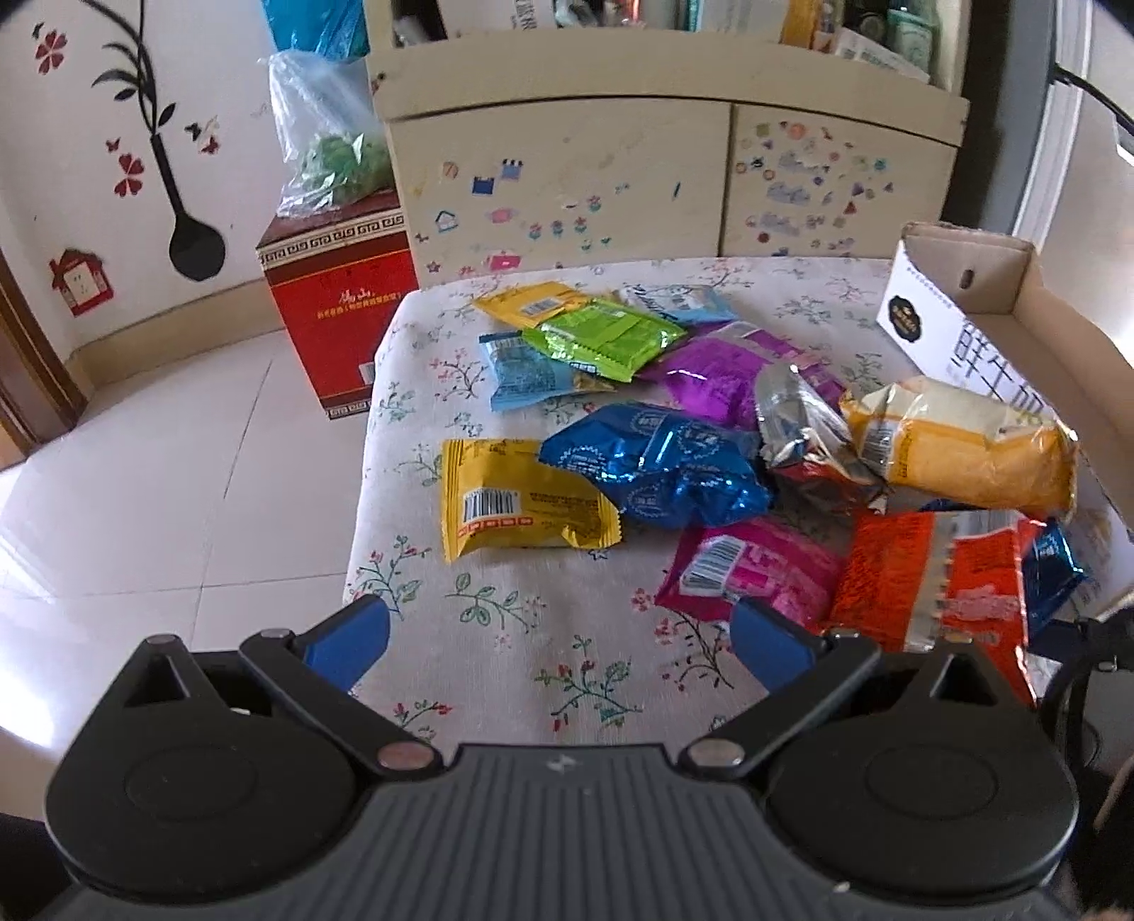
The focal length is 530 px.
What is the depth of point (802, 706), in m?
0.068
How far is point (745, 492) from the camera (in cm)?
18.5
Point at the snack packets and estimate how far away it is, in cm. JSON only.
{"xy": [660, 468], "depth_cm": 19.8}
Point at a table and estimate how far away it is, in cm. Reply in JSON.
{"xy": [497, 659], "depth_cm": 20.6}
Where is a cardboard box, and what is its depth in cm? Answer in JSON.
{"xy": [993, 312], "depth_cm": 34.8}
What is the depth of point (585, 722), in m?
0.187
